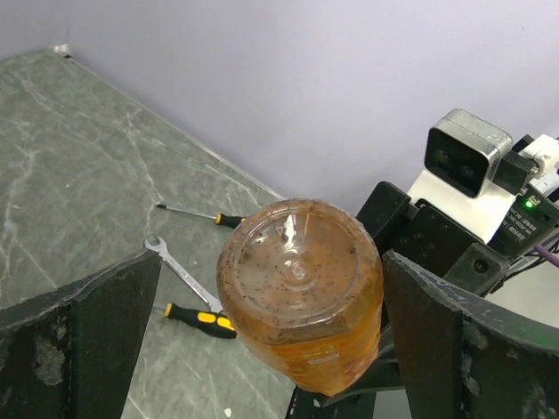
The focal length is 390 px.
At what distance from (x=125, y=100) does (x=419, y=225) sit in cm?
69.9

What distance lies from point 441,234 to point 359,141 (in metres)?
0.53

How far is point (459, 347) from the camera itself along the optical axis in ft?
0.27

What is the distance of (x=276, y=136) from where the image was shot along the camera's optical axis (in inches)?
30.93

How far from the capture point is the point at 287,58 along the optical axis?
69.4 centimetres

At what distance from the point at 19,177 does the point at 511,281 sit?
3.199 feet

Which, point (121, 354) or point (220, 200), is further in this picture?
point (220, 200)

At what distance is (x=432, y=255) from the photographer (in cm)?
23.5

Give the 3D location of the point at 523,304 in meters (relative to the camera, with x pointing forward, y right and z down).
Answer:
(0.894, 0.579, 0.225)

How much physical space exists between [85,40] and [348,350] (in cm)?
87.9

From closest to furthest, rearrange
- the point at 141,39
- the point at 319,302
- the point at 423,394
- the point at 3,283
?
the point at 423,394 < the point at 319,302 < the point at 3,283 < the point at 141,39

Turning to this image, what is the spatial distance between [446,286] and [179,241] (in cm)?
53.7

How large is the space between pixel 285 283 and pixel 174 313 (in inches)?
15.80

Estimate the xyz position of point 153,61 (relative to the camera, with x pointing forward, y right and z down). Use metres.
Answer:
(0.774, -0.253, -0.297)

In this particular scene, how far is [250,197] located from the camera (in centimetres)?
75.3

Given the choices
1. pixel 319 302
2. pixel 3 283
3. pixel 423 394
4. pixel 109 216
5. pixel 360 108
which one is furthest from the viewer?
pixel 360 108

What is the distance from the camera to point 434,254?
0.23m

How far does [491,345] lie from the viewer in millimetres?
70

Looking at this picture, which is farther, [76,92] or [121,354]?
[76,92]

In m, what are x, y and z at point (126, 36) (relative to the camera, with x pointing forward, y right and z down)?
(0.762, -0.302, -0.344)

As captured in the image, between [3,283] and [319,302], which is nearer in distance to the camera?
[319,302]

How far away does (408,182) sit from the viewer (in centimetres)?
75.6

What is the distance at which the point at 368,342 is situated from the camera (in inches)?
5.80
